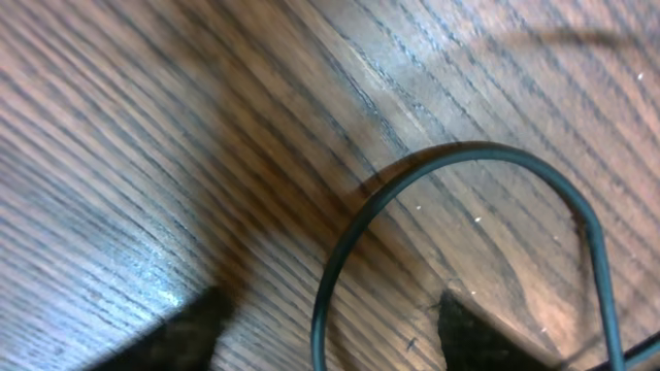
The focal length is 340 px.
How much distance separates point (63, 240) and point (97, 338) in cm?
3.1

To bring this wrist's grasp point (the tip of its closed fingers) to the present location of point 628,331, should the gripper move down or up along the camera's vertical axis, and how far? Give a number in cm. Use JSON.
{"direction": "down", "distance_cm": 2.0}

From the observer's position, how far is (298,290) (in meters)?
0.099

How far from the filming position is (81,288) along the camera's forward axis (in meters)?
0.090

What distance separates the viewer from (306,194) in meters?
0.090

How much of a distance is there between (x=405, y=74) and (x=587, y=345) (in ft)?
0.399

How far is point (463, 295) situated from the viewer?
10.8 centimetres

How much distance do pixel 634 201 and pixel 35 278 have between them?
6.94 inches

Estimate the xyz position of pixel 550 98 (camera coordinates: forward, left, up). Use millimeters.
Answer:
(91, -60, 24)

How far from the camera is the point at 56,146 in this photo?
3.10 inches

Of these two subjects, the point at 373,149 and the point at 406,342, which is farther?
the point at 406,342

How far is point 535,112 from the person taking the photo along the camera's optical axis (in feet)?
0.301

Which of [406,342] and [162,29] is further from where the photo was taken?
[406,342]

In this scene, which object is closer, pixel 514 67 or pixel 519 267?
pixel 514 67

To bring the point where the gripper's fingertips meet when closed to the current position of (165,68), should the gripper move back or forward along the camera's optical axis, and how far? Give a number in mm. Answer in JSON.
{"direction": "back", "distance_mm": 19}

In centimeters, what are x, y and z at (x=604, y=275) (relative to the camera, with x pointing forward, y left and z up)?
(11.2, -9.2, -3.0)

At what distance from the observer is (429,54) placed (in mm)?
83

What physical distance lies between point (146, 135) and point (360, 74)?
0.054 m

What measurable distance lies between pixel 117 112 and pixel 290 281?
0.205 feet

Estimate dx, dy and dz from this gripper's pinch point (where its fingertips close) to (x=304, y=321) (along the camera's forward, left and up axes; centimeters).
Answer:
(0.7, 0.7, -0.8)

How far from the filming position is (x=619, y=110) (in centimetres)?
9.5

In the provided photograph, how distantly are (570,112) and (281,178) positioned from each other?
3.25 inches

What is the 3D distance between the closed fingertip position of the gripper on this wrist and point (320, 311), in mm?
8

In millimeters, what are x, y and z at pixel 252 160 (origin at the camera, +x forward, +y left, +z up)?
(86, 20, 7)

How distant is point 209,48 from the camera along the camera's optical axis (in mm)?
77
